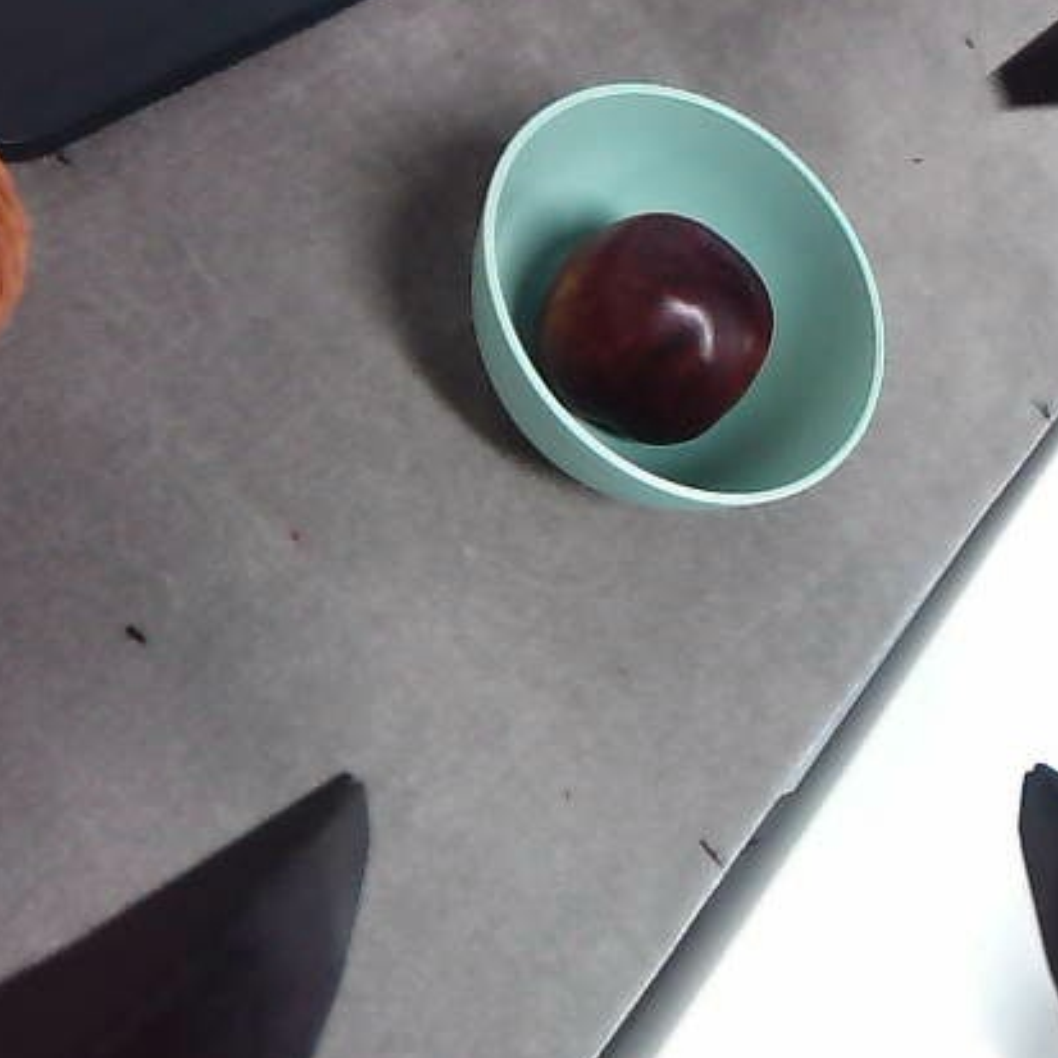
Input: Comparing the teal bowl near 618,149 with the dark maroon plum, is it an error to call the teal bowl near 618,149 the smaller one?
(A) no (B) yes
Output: (B)
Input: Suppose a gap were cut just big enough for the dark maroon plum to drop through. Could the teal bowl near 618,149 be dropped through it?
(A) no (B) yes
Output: (A)
